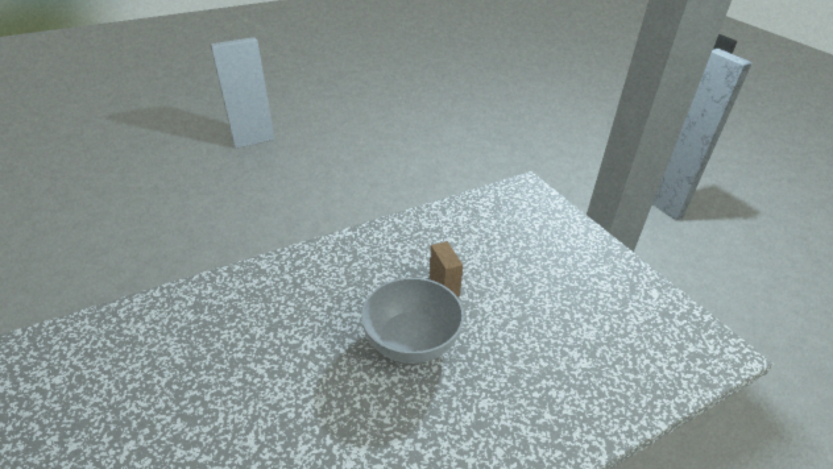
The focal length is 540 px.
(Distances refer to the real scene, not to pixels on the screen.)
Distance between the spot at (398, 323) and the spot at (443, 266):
0.120 m
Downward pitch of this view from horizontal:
39°
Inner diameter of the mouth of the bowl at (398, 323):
0.152 m
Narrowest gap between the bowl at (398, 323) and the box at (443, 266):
0.022 m
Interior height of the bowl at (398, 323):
0.053 m
